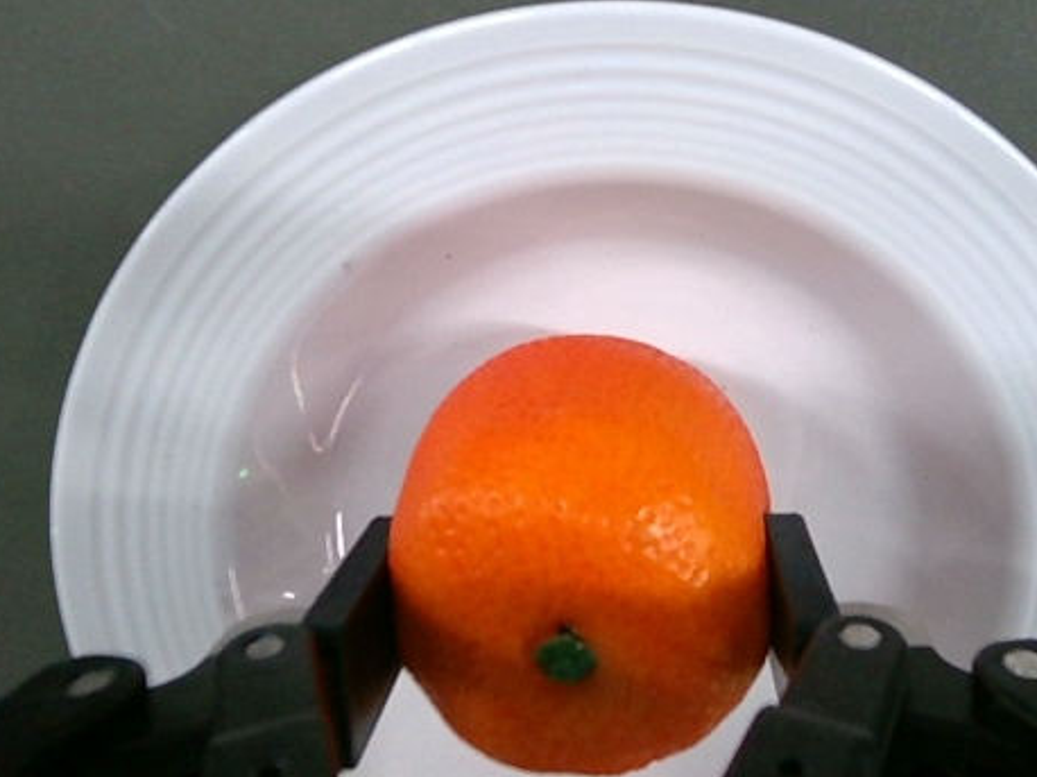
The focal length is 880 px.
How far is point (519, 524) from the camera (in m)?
0.125
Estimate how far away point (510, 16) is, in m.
0.152
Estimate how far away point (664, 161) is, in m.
0.164
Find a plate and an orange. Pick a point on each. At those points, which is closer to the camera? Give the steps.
Plate: pixel (594, 161), depth ≈ 16.3 cm
Orange: pixel (578, 583), depth ≈ 12.4 cm
Depths: 12.4 < 16.3
Closer: orange
